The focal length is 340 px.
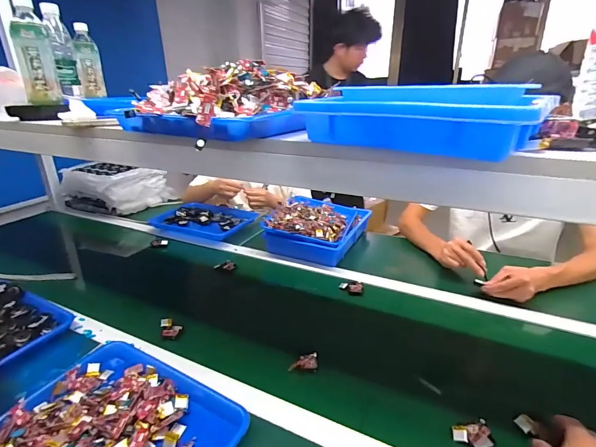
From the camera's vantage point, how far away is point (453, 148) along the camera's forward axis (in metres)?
0.28

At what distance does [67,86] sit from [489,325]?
1.29 m

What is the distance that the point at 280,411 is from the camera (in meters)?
0.71

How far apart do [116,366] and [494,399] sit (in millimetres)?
1113

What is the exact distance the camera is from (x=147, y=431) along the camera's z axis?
18.71 inches

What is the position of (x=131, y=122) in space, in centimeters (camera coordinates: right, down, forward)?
(-21.9, -13.3, 43.5)

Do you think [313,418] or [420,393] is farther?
[420,393]

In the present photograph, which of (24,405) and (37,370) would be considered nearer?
(24,405)

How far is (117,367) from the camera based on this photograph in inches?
23.66

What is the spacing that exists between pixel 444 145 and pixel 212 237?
0.85 metres

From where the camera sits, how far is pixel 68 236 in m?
1.37

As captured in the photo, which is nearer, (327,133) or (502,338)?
(327,133)

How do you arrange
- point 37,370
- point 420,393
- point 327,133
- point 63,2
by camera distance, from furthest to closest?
point 63,2 > point 420,393 > point 37,370 > point 327,133

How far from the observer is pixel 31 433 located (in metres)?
0.46

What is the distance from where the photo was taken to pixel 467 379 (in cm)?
113.8

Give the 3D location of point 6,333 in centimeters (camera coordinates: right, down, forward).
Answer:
(-56.9, 21.3, 65.0)

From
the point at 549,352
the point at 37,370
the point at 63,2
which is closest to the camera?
the point at 37,370

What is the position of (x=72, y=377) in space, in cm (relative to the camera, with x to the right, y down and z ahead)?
(-37.5, 25.6, 55.8)

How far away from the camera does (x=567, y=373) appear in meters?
0.99

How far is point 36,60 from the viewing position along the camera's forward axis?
617mm

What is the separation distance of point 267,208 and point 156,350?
694 millimetres

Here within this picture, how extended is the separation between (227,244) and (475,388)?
93.3 centimetres

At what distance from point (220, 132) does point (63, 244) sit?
4.377ft
